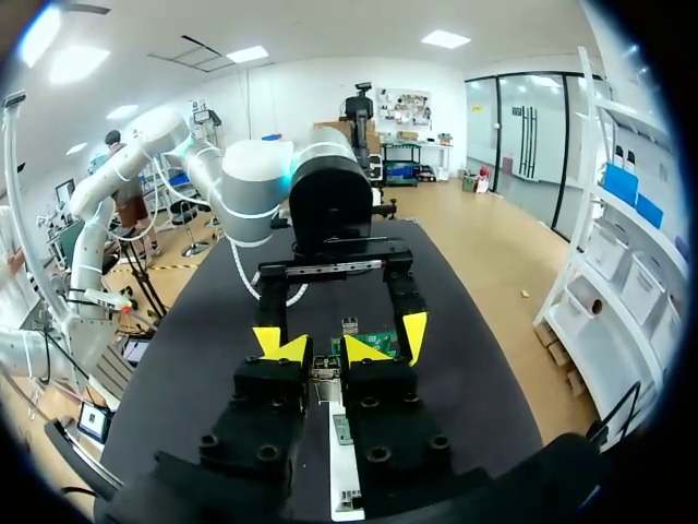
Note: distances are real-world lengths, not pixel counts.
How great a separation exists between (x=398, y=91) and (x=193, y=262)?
12.773ft

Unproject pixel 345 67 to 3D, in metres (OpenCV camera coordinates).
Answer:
(0.165, -2.988, 2.771)

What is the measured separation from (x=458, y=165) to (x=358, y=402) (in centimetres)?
478.0

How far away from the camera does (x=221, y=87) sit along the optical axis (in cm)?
276.6

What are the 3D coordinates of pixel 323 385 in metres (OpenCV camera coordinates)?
(-0.006, 0.072, 0.112)

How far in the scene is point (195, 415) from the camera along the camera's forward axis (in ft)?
0.77

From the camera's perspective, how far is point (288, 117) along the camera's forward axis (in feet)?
10.26

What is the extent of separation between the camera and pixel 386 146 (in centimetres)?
327.9

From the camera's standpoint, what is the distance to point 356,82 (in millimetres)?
2917

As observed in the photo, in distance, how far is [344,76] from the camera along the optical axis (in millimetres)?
2860

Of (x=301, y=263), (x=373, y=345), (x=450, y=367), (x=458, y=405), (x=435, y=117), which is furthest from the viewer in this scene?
(x=435, y=117)

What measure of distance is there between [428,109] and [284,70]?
2.51m

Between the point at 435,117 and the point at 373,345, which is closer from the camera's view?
the point at 373,345

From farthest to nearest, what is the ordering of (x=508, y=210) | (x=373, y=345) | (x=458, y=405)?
1. (x=508, y=210)
2. (x=458, y=405)
3. (x=373, y=345)

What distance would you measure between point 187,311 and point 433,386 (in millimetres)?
509

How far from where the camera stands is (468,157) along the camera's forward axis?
3.75m

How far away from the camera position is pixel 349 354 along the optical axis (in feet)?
0.31

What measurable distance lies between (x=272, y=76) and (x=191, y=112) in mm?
1608

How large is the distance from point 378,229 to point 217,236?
239.7 centimetres

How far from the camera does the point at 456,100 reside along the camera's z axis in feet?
10.26

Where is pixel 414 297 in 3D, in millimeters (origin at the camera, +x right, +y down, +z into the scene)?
(65, 35, 177)

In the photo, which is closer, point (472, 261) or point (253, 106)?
point (472, 261)

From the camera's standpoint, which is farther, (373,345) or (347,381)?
(373,345)
